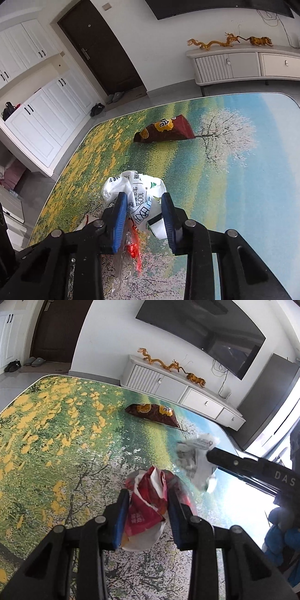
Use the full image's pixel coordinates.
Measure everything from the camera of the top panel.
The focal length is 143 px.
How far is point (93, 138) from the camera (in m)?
0.401
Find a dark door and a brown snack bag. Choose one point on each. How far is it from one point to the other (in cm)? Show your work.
Dark door: at (100, 46), depth ~ 162.3 cm
Brown snack bag: at (164, 131), depth ~ 21.8 cm
Difference across the image ~ 190.3 cm
Depth difference = 162.3 - 21.8 = 140.5 cm
Distance = sqrt(difference across the image**2 + depth difference**2) = sqrt(190.3**2 + 140.5**2) = 236.5 cm
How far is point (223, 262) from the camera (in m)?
0.049
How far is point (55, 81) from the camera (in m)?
1.576
